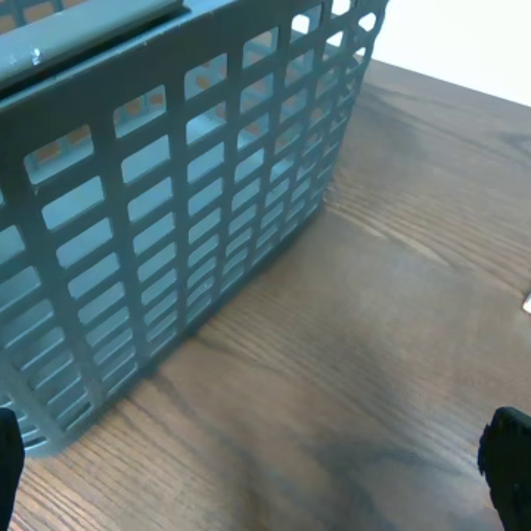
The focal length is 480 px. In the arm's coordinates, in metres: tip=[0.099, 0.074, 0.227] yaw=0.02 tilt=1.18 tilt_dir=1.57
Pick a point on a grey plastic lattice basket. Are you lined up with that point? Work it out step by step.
Grey plastic lattice basket: at (43, 193)
Going straight down, the gripper lands: below the picture
Gap right in the picture ≈ -0.070 m
Gap up in the picture ≈ 0.090 m
Picture right, in the arm's axes = (cos(yaw), sin(yaw)) = (cos(0.02), sin(0.02)) = (1.000, 0.020)
Picture up, in the arm's axes = (-sin(yaw), cos(yaw)) = (-0.020, 1.000)
Move = gap right · picture right + gap up · picture up = -0.070 · (1.000, 0.020) + 0.090 · (-0.020, 1.000) = (-0.072, 0.089) m
Target = tip + move = (0.099, 0.074) + (-0.072, 0.089) = (0.027, 0.163) m
Distance to move = √((-0.072)² + 0.089²) = 0.114 m
Lined up (within 0.02 m)? 0.114 ≥ 0.02, so no
